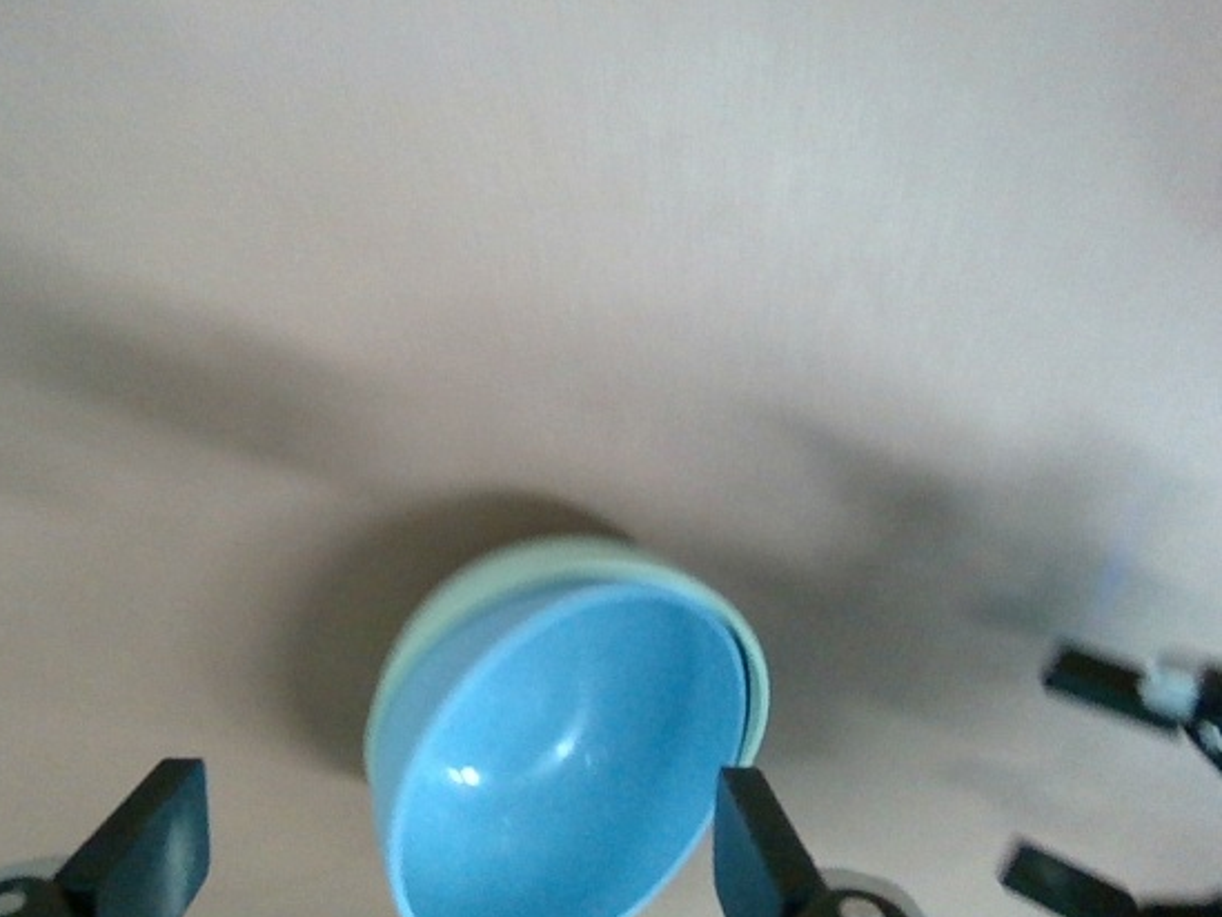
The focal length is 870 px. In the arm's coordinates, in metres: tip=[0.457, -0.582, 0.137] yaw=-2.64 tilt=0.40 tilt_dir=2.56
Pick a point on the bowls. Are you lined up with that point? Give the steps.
Bowls: pixel (553, 766)
Where the gripper would land: (404, 499)
Offset right in the image ≈ 0.047 m
Offset up in the image ≈ -0.110 m
Image right, in the arm's axes = (cos(yaw), sin(yaw)) = (cos(-2.64), sin(-2.64)) = (-0.877, -0.481)
Image up, in the arm's axes = (-sin(yaw), cos(yaw)) = (0.481, -0.877)
Move = offset right * image right + offset up * image up = 0.047 * (-0.877, -0.481) + (-0.110) * (0.481, -0.877) = (-0.094, 0.074) m
Target = tip + move = (0.457, -0.582) + (-0.094, 0.074) = (0.363, -0.508) m
Length of the move = sqrt((-0.094)^2 + 0.074^2) = 0.120 m
Lined up (within 0.02 m)? 0.120 >= 0.02, so no
